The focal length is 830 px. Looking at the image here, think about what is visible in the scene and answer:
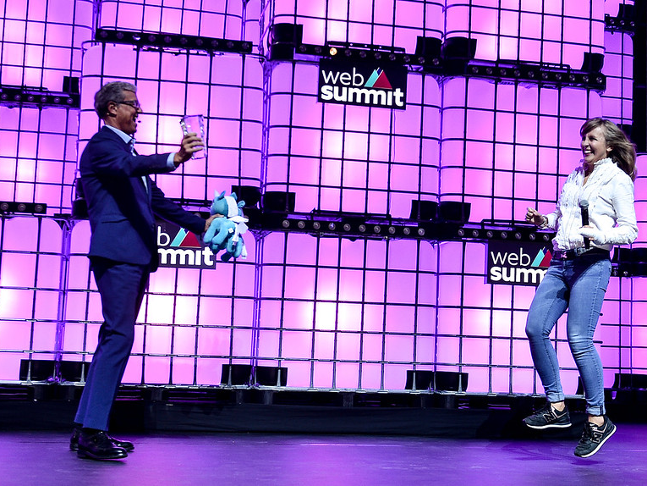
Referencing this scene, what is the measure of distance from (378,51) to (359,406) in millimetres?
1908

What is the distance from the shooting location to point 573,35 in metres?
4.83

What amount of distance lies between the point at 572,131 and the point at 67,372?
10.0ft

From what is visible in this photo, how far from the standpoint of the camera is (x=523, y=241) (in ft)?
15.1

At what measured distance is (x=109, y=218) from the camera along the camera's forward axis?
3120mm

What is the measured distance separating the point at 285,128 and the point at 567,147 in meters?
1.62

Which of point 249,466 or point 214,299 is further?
point 214,299

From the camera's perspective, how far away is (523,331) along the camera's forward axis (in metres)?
4.56

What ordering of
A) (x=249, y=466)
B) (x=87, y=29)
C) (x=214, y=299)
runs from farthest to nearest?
(x=87, y=29)
(x=214, y=299)
(x=249, y=466)

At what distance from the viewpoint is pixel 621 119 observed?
6.17m

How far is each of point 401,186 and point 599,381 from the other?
158 centimetres

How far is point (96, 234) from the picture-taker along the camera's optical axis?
3118 mm

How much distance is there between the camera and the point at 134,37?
4336 millimetres

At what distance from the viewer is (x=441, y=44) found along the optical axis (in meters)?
4.72

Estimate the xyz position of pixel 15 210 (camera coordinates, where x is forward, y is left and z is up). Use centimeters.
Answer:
(447, 165, 17)

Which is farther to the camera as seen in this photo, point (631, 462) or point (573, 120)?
point (573, 120)

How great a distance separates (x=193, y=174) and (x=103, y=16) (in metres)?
0.99

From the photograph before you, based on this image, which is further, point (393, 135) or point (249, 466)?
point (393, 135)

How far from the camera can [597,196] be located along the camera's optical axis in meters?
3.45

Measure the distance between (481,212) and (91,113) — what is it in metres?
2.16

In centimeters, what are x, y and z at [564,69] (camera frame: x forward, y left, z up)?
(473, -137, 99)

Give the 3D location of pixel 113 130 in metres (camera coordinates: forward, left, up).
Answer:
(3.24, 0.82, 0.44)

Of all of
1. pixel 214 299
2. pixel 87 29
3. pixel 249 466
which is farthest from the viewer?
pixel 87 29
